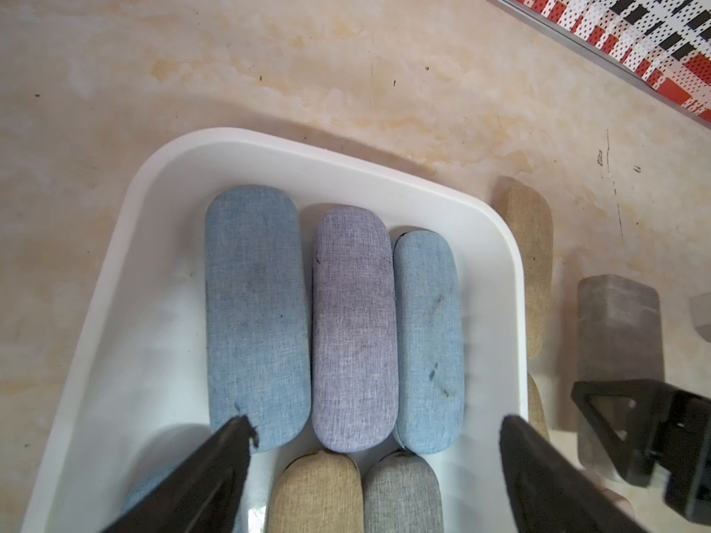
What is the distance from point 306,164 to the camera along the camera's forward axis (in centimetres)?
18.9

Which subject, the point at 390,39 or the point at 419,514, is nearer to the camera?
the point at 419,514

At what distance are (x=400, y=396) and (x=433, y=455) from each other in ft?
0.221

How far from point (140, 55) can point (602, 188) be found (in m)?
0.507

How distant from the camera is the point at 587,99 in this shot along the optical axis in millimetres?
393

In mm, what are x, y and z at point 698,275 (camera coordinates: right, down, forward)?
(496, 12, 402)

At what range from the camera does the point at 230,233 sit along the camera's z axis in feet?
0.644

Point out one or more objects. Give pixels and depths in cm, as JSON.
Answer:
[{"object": "white tub", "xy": [136, 259], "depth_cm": 15.5}, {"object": "grey fabric case", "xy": [401, 494], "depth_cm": 20.0}, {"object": "lavender case", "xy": [353, 322], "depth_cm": 20.4}, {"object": "tan tub case", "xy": [315, 494], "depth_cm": 18.1}]

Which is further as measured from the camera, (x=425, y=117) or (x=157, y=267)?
(x=425, y=117)

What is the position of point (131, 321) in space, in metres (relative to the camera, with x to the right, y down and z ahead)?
(-0.115, 0.027, 0.161)

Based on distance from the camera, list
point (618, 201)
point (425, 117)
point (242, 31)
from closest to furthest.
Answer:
point (242, 31), point (425, 117), point (618, 201)

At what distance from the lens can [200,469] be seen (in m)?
0.075

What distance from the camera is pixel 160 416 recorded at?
0.645ft

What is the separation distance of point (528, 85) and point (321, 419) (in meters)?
0.421

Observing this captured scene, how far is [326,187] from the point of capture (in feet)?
0.688

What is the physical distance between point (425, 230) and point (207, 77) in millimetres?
211

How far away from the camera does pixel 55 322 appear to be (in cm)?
19.4

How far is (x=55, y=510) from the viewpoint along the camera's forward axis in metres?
0.128
